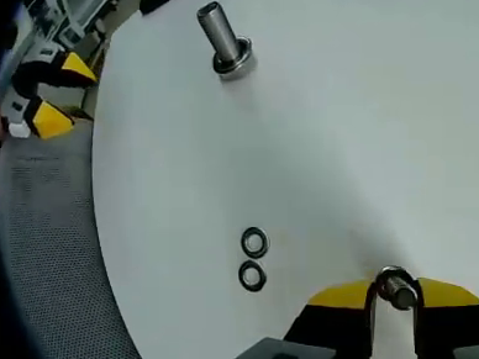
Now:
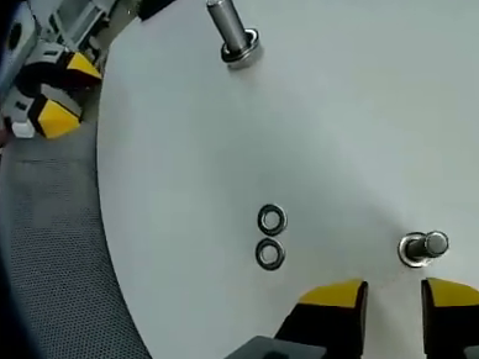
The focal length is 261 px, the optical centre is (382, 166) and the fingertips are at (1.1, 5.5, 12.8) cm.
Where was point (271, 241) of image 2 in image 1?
[254, 263]
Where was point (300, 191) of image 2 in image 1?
[292, 202]
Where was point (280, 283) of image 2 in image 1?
[264, 300]
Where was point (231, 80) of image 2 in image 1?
[223, 91]
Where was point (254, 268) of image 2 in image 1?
[238, 287]
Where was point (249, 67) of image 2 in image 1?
[242, 78]
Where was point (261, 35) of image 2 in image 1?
[254, 45]
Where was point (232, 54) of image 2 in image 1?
[224, 65]
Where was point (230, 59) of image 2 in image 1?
[222, 70]
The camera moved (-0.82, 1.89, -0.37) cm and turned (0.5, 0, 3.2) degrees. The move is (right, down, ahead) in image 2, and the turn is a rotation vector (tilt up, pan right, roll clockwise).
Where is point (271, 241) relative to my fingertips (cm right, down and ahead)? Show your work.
In image 1: (254, 263)
Lens distortion: too large to triangulate
Depth by eye ≈ 14.1 cm
Right of the camera ≈ -6.6 cm
Down from the camera ≈ 4.4 cm
From the fingertips = (right, down, depth) − fingertips = (-6.6, 4.4, 14.1) − (1.1, 5.5, 12.8) = (-7.7, -1.1, 1.3) cm
Between the fingers? no
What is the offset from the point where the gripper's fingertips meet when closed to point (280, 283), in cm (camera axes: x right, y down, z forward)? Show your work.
In image 1: (264, 300)
Lens distortion: too large to triangulate
Depth by eye ≈ 13.3 cm
Right of the camera ≈ -5.9 cm
Down from the camera ≈ 6.8 cm
From the fingertips = (right, down, depth) − fingertips = (-5.9, 6.8, 13.3) − (1.1, 5.5, 12.8) = (-7.0, 1.3, 0.5) cm
Between the fingers? no
